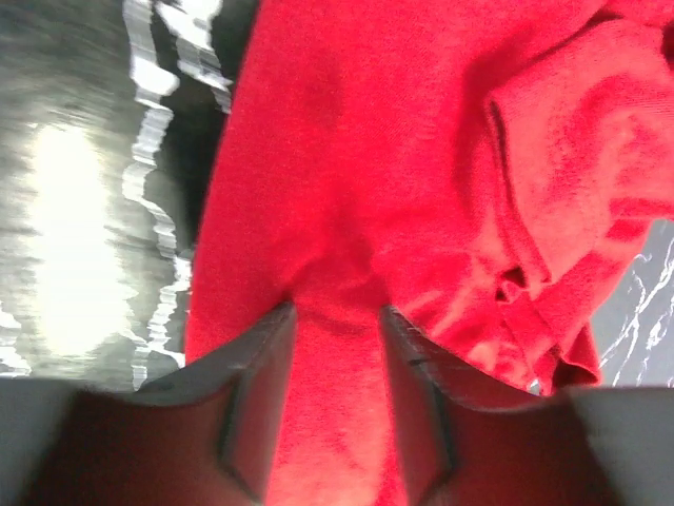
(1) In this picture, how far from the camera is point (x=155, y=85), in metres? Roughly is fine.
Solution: 0.11 metres
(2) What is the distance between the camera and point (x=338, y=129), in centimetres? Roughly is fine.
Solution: 12 centimetres
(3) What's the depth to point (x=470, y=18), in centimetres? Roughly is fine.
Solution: 12 centimetres
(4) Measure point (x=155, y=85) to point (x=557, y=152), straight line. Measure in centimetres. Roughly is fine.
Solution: 13 centimetres
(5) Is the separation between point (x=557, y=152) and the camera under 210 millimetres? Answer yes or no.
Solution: Yes
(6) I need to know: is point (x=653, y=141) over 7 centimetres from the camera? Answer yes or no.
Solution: Yes
